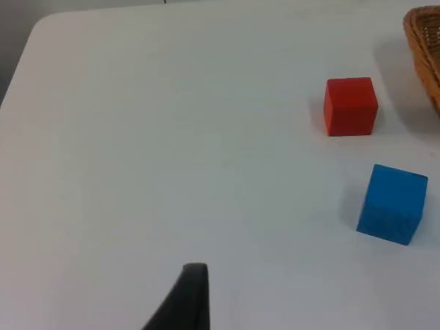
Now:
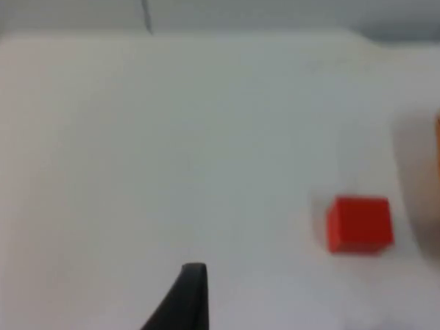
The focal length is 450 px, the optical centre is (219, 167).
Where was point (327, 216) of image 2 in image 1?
[324, 111]
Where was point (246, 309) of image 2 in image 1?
[257, 175]
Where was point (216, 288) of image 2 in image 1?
[230, 164]
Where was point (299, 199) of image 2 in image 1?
[299, 104]
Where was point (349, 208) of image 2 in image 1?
[338, 88]
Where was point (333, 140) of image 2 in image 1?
[326, 66]
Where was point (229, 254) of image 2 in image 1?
[240, 143]
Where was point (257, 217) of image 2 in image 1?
[263, 118]
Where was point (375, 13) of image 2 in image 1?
out of view
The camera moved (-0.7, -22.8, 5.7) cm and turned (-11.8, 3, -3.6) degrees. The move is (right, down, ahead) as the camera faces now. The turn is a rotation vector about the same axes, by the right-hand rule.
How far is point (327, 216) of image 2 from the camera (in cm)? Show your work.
Same point in image 1: (324, 111)
Lens distortion: small
With the camera's turn undone = (324, 111) rotated by (11.8, -3, 3.6) degrees = (310, 21)
Shift in y = 21 - 216 = -195 px
Pixels from centre = 21 - 167 = -146 px
Depth = (focal length * move down - pixels from centre * move ahead) / shift = (450 * (-22.8) - (-146) * 5.7) / (-195) = (-10260 - (-832.2)) / (-195) = -9427.8 / (-195) = 48.3 cm
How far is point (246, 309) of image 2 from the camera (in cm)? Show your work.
Same point in image 1: (257, 175)
Lens distortion: small
With the camera's turn undone = (257, 175) rotated by (11.8, -3, 3.6) degrees = (236, 83)
Shift in y = 83 - 309 = -226 px
Pixels from centre = 83 - 167 = -84 px
Depth = (focal length * move down - pixels from centre * move ahead) / shift = (450 * (-22.8) - (-84) * 5.7) / (-226) = (-10260 - (-478.8)) / (-226) = -9781.2 / (-226) = 43.3 cm
